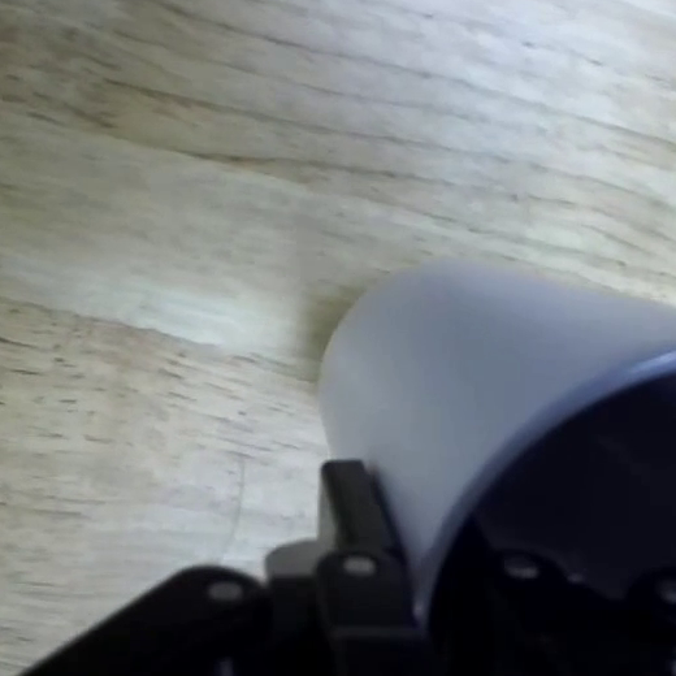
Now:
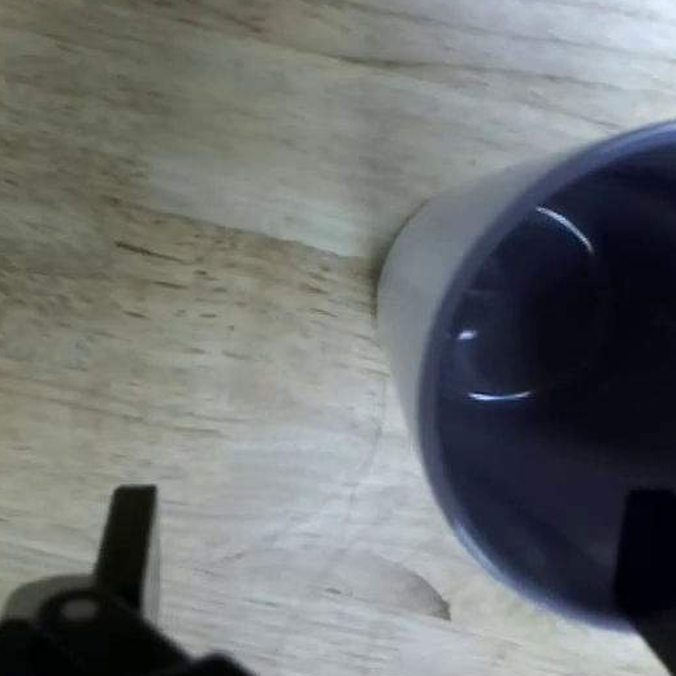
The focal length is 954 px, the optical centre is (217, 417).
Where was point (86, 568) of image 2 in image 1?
out of view
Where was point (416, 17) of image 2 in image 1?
[261, 116]
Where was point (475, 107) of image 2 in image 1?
[320, 201]
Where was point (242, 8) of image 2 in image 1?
[91, 104]
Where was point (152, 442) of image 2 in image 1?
[15, 525]
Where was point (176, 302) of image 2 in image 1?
[34, 388]
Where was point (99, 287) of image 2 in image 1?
out of view
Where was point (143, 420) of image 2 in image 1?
[6, 504]
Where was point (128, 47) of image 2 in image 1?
out of view
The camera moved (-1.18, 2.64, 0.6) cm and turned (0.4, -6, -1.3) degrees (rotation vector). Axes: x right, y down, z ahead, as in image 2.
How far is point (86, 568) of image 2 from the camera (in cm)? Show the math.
In image 1: out of view, so can't triangulate
Estimated depth ≈ 30.1 cm
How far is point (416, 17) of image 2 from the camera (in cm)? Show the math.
In image 1: (261, 116)
Lens distortion: small
With the camera's turn undone = (261, 116) rotated by (-0.4, 6, 1.3) degrees = (369, 122)
Shift in y = 122 - 17 = 105 px
Pixels from centre = 122 - 417 = -295 px
Depth = (focal length * move down - pixels from centre * move ahead) / shift = (954 * 2.64 - (-295) * 0.6) / 105 = (2518.56 - (-177)) / 105 = 2695.56 / 105 = 25.7 cm
